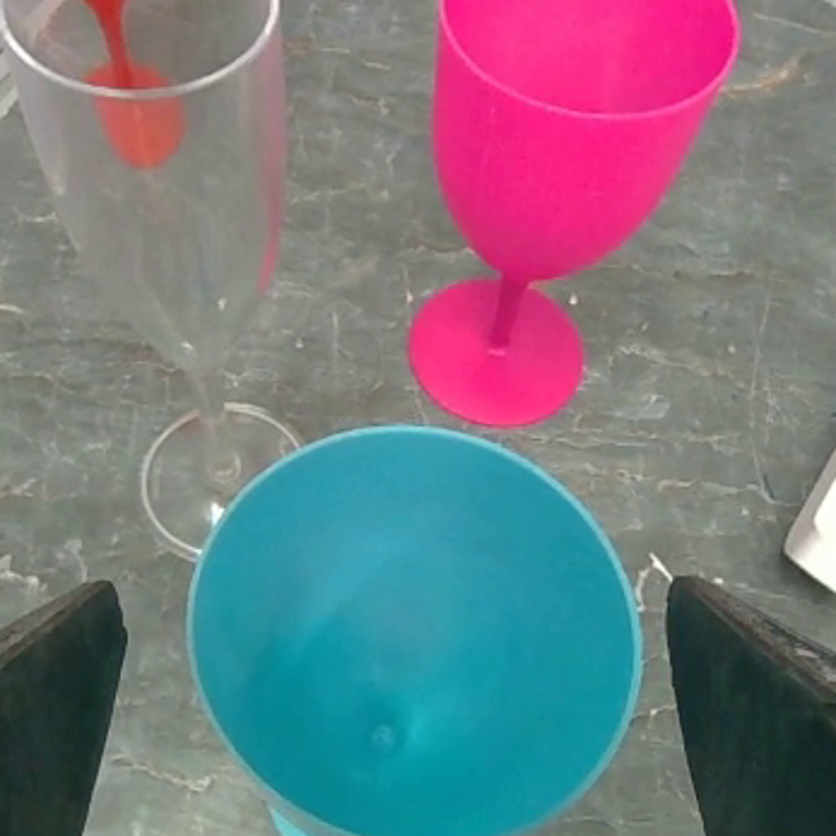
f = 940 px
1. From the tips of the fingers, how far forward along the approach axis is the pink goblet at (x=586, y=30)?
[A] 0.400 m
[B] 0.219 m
[B]
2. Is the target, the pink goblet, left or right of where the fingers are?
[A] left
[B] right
[B]
